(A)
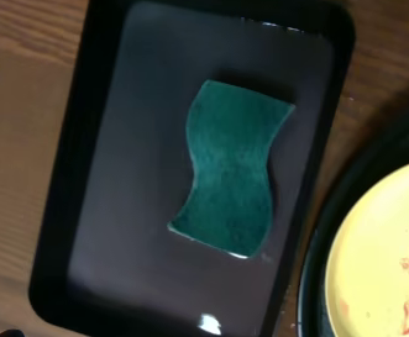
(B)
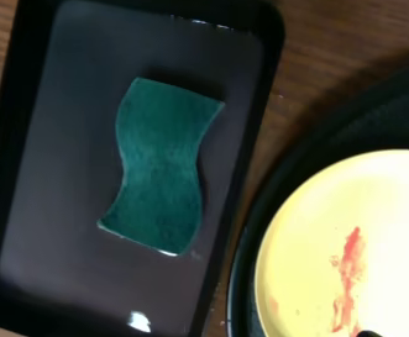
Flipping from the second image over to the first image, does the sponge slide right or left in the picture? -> right
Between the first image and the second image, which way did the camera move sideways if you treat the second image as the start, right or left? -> left
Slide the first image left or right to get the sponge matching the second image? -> left
